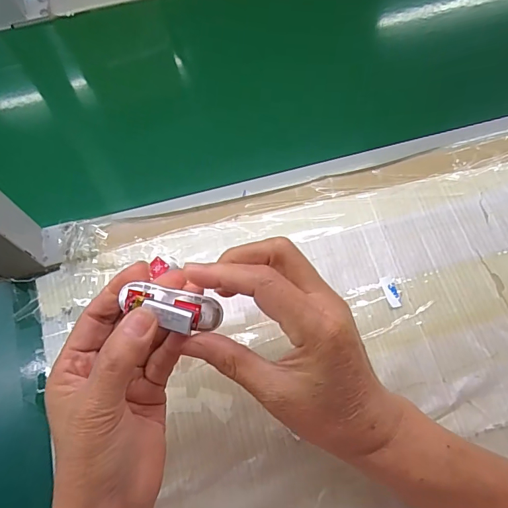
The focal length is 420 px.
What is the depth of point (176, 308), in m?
0.232
